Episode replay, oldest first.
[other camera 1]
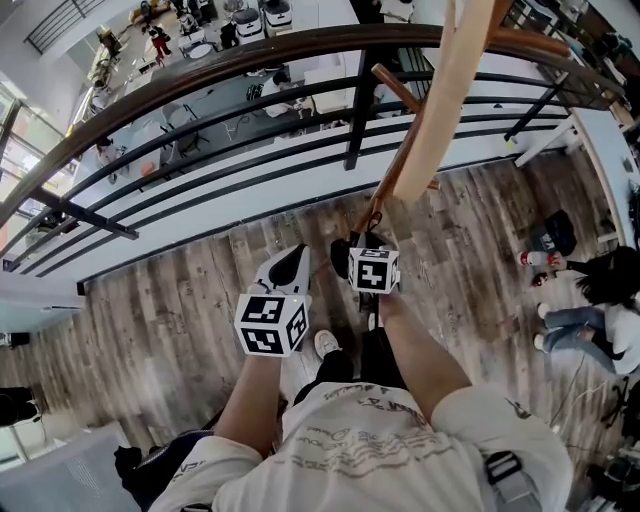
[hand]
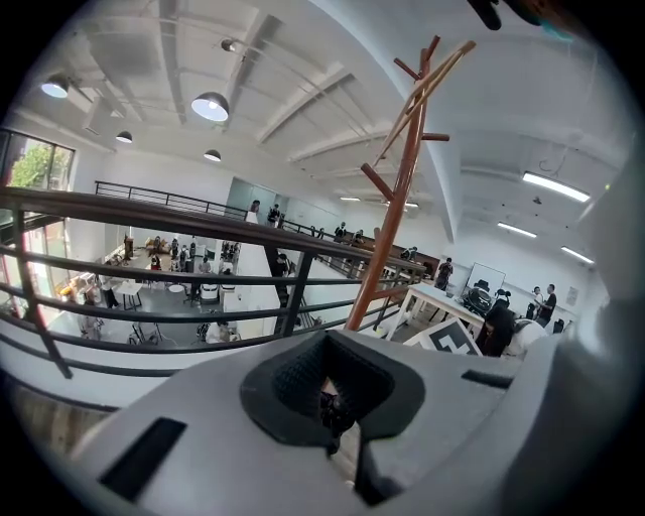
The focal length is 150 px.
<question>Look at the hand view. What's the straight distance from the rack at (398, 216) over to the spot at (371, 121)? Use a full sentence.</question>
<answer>The spot at (371, 121) lies at a distance from the rack at (398, 216) of about 15.0 feet.</answer>
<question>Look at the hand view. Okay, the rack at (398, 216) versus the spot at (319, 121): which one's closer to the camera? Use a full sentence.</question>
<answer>Checking the rack at (398, 216) against the spot at (319, 121), the one with less depth is the rack at (398, 216).</answer>
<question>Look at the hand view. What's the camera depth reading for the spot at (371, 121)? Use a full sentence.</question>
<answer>The camera's distance to the spot at (371, 121) comes out to 10.2 feet.</answer>
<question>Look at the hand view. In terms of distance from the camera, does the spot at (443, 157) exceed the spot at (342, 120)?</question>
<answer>no</answer>
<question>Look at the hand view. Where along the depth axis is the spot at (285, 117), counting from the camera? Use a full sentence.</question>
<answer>Looking through the camera, the spot at (285, 117) is about 12.4 feet away.</answer>
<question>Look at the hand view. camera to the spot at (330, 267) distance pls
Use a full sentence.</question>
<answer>The spot at (330, 267) has a depth from the camera of 17.2 feet.</answer>
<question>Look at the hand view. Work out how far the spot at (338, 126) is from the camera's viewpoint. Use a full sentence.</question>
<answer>Relative to the camera, the spot at (338, 126) sits at a depth of 12.8 feet.</answer>
